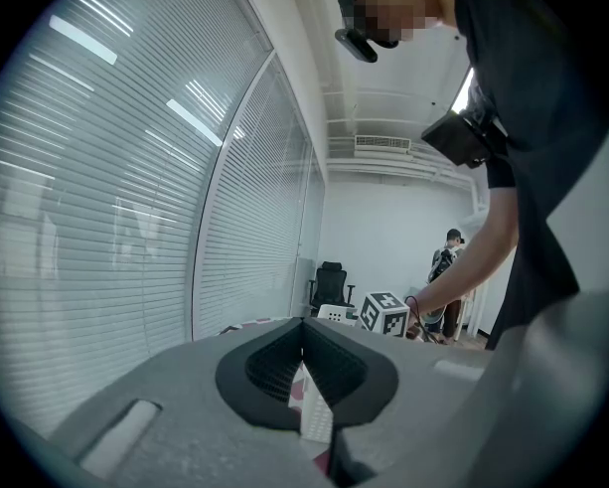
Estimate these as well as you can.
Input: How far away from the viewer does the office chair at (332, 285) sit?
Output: approximately 8.0 feet
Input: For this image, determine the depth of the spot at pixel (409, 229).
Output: approximately 7.8 feet
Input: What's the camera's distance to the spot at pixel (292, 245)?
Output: approximately 4.6 feet
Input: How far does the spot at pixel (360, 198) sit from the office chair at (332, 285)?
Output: approximately 5.6 feet
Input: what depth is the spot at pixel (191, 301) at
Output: approximately 1.4 feet
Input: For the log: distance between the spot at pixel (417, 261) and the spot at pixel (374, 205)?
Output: approximately 4.3 feet
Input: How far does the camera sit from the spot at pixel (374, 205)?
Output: approximately 8.5 feet
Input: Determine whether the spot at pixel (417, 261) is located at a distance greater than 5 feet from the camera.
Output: yes
